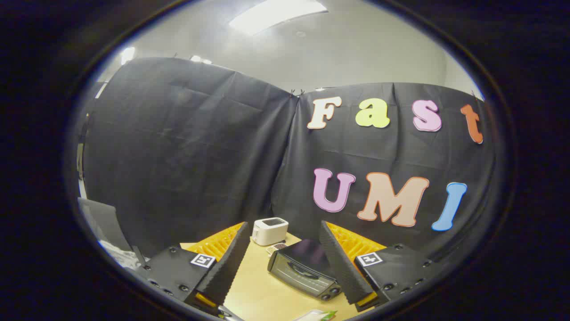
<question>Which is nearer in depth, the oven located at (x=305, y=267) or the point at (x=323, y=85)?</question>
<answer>The oven located at (x=305, y=267)</answer>
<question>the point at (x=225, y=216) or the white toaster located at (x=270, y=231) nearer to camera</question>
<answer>The white toaster located at (x=270, y=231)</answer>
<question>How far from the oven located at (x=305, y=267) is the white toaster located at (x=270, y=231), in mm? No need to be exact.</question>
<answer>394 millimetres</answer>
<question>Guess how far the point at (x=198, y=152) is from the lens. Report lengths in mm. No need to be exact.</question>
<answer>835 millimetres</answer>
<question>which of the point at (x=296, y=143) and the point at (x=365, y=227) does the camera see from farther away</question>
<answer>The point at (x=296, y=143)</answer>
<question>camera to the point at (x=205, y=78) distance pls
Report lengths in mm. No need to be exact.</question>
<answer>777 millimetres</answer>
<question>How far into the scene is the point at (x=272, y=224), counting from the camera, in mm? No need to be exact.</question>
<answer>863 millimetres</answer>
